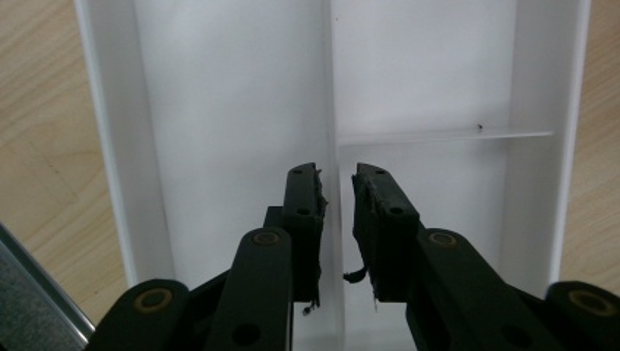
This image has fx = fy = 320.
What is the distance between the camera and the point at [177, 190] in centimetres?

13.6 centimeters

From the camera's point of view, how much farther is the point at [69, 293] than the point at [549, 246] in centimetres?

3.1 centimeters

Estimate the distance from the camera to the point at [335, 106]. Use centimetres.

12.5 centimeters

